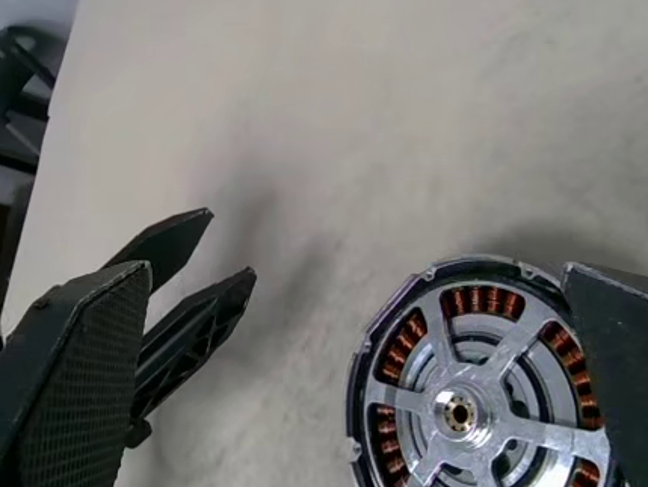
depth from camera for point <609, 386>
a) 9 cm
b) 3 cm
c) 17 cm
d) 5 cm
-> a
I want to know how far point <299, 244> is from the camera.
a) 13 cm
b) 28 cm
c) 58 cm
d) 6 cm
-> b
Of point <473, 179> and point <488, 459>, which has the smaller depth?
a) point <488, 459>
b) point <473, 179>
-> a
